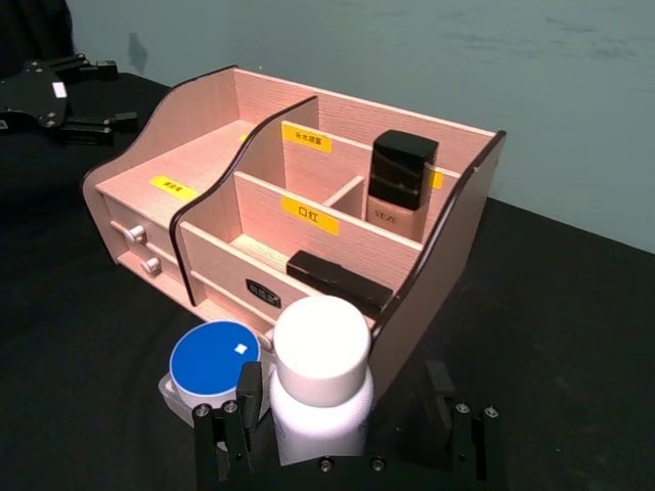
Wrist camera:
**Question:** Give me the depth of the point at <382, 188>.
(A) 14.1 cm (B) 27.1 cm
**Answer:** B

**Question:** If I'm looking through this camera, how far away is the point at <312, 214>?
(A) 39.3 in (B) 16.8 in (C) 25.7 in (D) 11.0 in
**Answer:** D

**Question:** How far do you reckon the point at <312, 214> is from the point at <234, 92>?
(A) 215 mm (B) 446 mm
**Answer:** A

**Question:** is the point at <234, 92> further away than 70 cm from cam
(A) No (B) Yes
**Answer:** A

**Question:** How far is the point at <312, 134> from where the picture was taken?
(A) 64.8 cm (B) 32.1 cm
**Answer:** B

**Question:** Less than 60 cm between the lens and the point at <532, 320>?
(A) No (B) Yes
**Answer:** B

